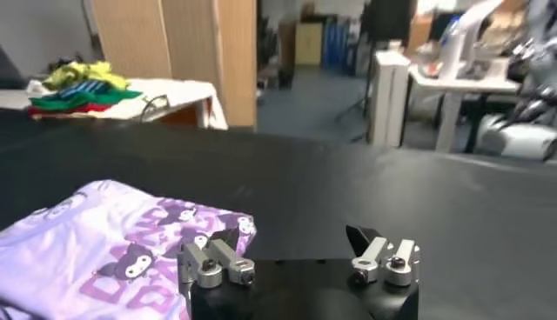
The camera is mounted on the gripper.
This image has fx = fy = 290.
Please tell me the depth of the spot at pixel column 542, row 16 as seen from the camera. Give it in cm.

204.5cm

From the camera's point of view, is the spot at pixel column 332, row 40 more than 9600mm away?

no

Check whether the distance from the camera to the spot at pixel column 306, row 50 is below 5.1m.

no

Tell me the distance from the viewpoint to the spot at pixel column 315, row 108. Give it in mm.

3899mm

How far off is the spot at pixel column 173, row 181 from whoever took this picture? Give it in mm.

491mm

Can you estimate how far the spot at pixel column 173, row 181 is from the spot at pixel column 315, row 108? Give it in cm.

356.3cm

